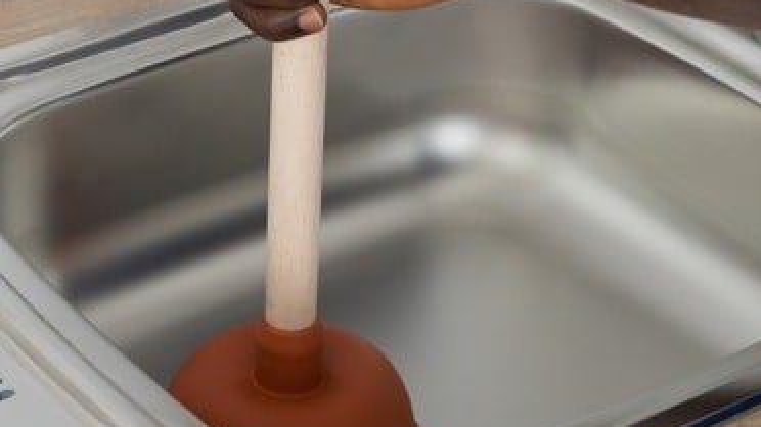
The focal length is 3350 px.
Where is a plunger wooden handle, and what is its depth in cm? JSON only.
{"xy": [297, 180], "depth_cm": 147.7}
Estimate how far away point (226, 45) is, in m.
1.69
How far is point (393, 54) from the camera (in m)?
1.77
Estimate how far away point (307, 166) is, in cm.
147.8
